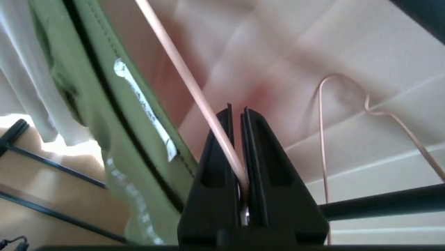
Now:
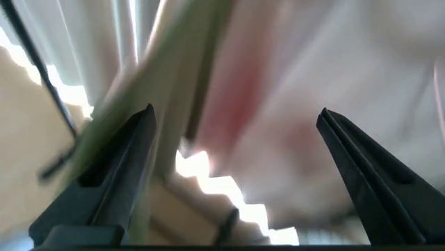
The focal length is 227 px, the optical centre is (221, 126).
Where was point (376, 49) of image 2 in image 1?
[272, 68]
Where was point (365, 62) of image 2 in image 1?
[265, 78]
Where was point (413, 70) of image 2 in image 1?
[304, 85]
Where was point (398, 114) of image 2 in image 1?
[299, 117]
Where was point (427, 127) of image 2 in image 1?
[323, 125]
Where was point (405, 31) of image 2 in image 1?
[292, 55]
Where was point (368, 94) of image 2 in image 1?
[273, 103]
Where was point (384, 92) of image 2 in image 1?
[286, 101]
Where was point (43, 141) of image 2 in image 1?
out of view
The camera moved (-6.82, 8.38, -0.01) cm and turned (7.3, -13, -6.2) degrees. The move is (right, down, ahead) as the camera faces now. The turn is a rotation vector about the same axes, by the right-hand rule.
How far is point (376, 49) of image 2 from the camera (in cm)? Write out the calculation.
Match in image 1: (272, 68)
Lens distortion: small
Without the rotation = (272, 68) rotated by (-7.3, 13, 6.2) degrees = (333, 104)
Shift in y = 104 - 49 = 55 px
Pixels from centre = 104 - 126 = -22 px
Depth = (focal length · move down - pixels from centre · move ahead) / shift = (227 · 8.38 - (-22) · (-0.01)) / 55 = (1902.26 - 0.22) / 55 = 1902.04 / 55 = 34.6 cm
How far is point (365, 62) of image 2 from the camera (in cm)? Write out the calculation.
Match in image 1: (265, 78)
Lens distortion: small
Without the rotation = (265, 78) rotated by (-7.3, 13, 6.2) degrees = (324, 113)
Shift in y = 113 - 62 = 51 px
Pixels from centre = 113 - 126 = -13 px
Depth = (focal length · move down - pixels from centre · move ahead) / shift = (227 · 8.38 - (-13) · (-0.01)) / 51 = (1902.26 - 0.13) / 51 = 1902.13 / 51 = 37.3 cm
